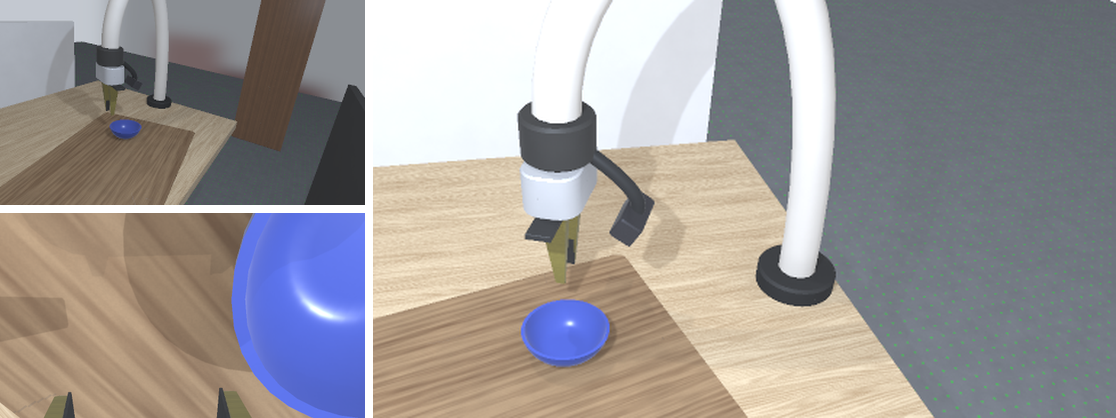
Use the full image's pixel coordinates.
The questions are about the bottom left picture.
Prompt: Is the bowl to the gripper's left or to its right?
Response: right

Prompt: Forward gap along the tool axis between gripper tips and the bowl? Round it. Spell it out.
Response: four centimetres

